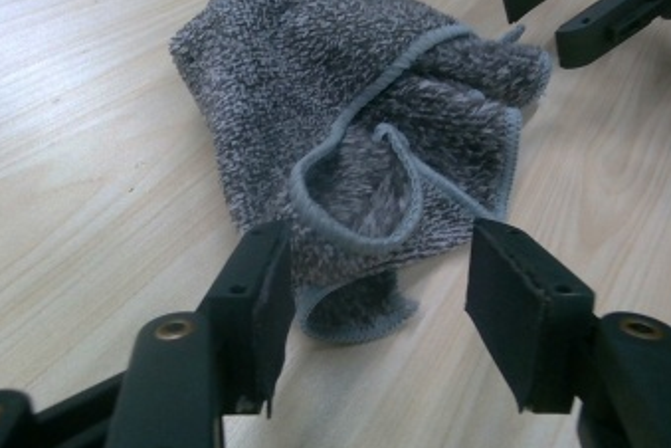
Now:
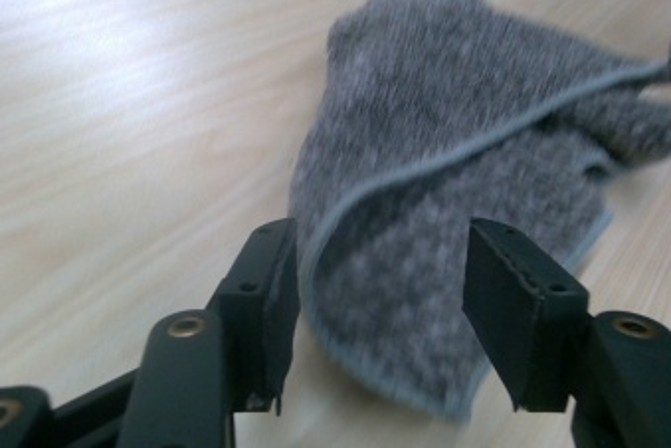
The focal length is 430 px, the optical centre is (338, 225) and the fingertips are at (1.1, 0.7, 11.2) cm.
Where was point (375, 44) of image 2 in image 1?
[220, 54]
